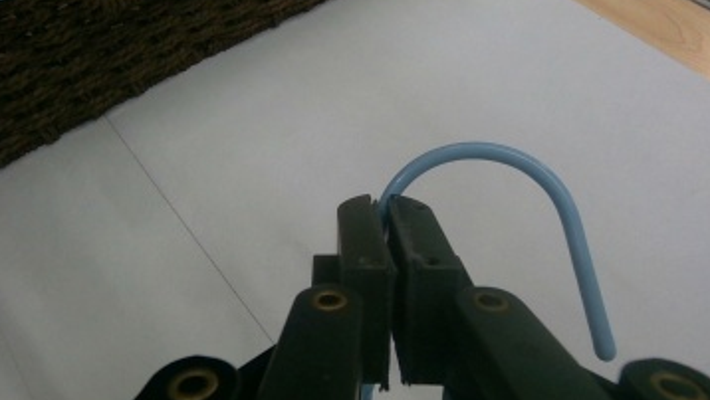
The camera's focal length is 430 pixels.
Where along the depth axis is the surface at (x=679, y=6), counting from the camera?
A. 61 cm B. 34 cm
B.
So how far away from us is the surface at (x=693, y=139) in this picture?
A. 43 cm B. 25 cm
B.
how far away is the surface at (x=76, y=28) from the camera in this shot
A. 21 cm B. 11 cm
A.
Let me know the depth of the surface at (x=96, y=161).
A. 60 cm B. 14 cm C. 37 cm D. 23 cm
D.
Who's farther from the camera here, the surface at (x=699, y=315) or the surface at (x=601, y=40)?
A. the surface at (x=601, y=40) B. the surface at (x=699, y=315)
A.
Depth estimate for the surface at (x=50, y=387), please.
A. 18 cm B. 11 cm
A.
Estimate the true distance between the surface at (x=693, y=139) and the surface at (x=76, y=28).
A. 20 cm B. 34 cm
B.
